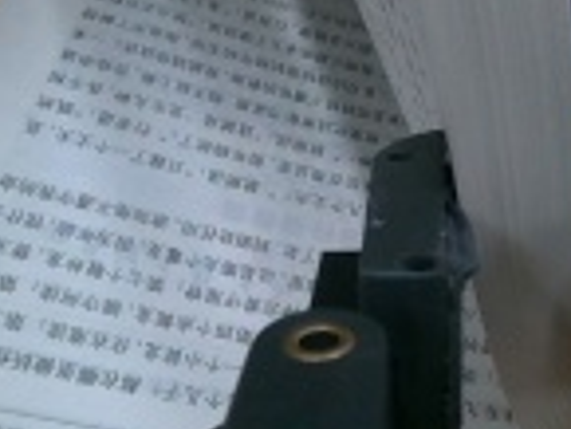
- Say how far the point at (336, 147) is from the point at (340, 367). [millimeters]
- approximately 126 mm
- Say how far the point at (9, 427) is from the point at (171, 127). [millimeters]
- approximately 71 mm
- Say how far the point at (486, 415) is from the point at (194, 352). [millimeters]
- approximately 55 mm
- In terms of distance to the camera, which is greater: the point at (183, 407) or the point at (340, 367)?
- the point at (183, 407)
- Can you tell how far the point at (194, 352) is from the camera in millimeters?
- approximately 163 mm
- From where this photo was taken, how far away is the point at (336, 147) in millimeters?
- approximately 191 mm
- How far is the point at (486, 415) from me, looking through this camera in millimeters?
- approximately 160 mm
